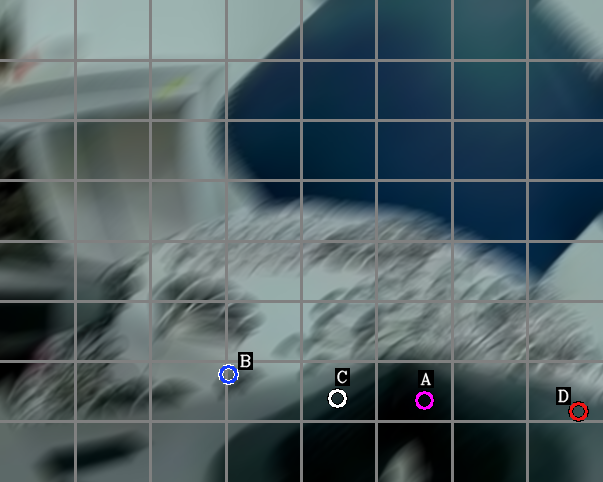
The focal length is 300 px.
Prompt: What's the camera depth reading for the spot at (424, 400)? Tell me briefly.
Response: About 67 mm from the camera.

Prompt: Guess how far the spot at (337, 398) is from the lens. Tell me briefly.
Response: Looks like 62 mm.

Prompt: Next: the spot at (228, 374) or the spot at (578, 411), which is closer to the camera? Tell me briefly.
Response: the spot at (578, 411)

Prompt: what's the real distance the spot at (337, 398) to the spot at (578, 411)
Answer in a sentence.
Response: It comes to 50 mm.

